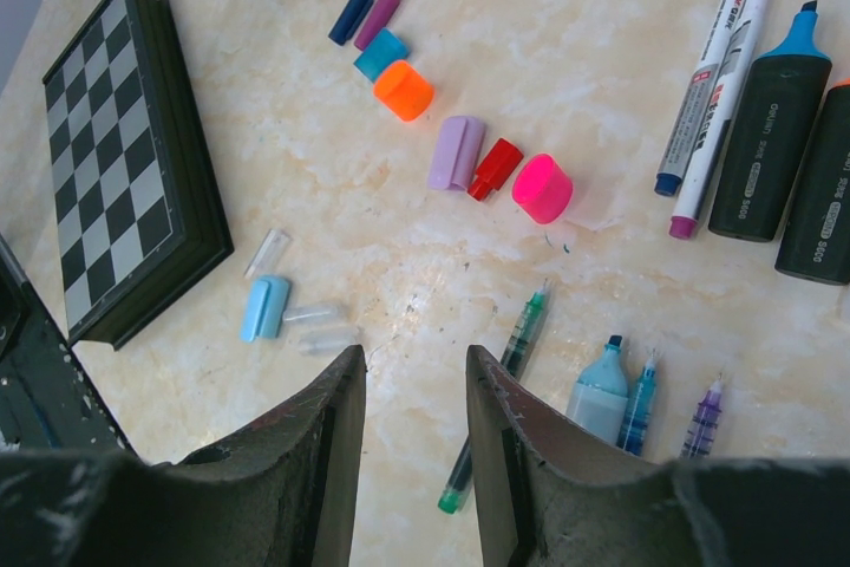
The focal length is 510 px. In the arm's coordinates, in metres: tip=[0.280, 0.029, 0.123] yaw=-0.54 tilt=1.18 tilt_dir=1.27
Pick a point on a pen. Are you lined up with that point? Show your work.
Pen: pixel (528, 324)
Where the gripper would land if it went straight down: (536, 381)
Offset right in the image ≈ -0.001 m
Offset up in the image ≈ 0.027 m
Image right, in the arm's axes = (cos(yaw), sin(yaw)) = (cos(-0.54), sin(-0.54)) = (0.858, -0.514)
Image up, in the arm's axes = (-sin(yaw), cos(yaw)) = (0.514, 0.858)
Move = offset right × image right + offset up × image up = -0.001 × (0.858, -0.514) + 0.027 × (0.514, 0.858) = (0.013, 0.024) m
Target = tip + move = (0.280, 0.029) + (0.013, 0.024) = (0.293, 0.053) m
Length of the move = √(0.013² + 0.024²) = 0.027 m
Lined up (within 0.02 m)? 0.027 ≥ 0.02, so no
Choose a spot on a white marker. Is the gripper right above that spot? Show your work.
White marker: pixel (737, 62)
Where the gripper would land if it went straight down: (536, 381)
Offset right in the image ≈ 0.101 m
Offset up in the image ≈ 0.131 m
Image right, in the arm's axes = (cos(yaw), sin(yaw)) = (cos(-0.54), sin(-0.54)) = (0.858, -0.514)
Image up, in the arm's axes = (-sin(yaw), cos(yaw)) = (0.514, 0.858)
Move = offset right × image right + offset up × image up = 0.101 × (0.858, -0.514) + 0.131 × (0.514, 0.858) = (0.154, 0.060) m
Target = tip + move = (0.280, 0.029) + (0.154, 0.060) = (0.434, 0.089) m
Length of the move = √(0.154² + 0.060²) = 0.165 m
Lined up (within 0.02 m)? 0.165 ≥ 0.02, so no
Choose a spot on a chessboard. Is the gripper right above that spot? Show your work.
Chessboard: pixel (143, 225)
Where the gripper would land if it went straight down: (536, 381)
Offset right in the image ≈ -0.283 m
Offset up in the image ≈ 0.120 m
Image right, in the arm's axes = (cos(yaw), sin(yaw)) = (cos(-0.54), sin(-0.54)) = (0.858, -0.514)
Image up, in the arm's axes = (-sin(yaw), cos(yaw)) = (0.514, 0.858)
Move = offset right × image right + offset up × image up = -0.283 × (0.858, -0.514) + 0.120 × (0.514, 0.858) = (-0.181, 0.248) m
Target = tip + move = (0.280, 0.029) + (-0.181, 0.248) = (0.099, 0.277) m
Length of the move = √((-0.181)² + 0.248²) = 0.307 m
Lined up (within 0.02 m)? 0.307 ≥ 0.02, so no
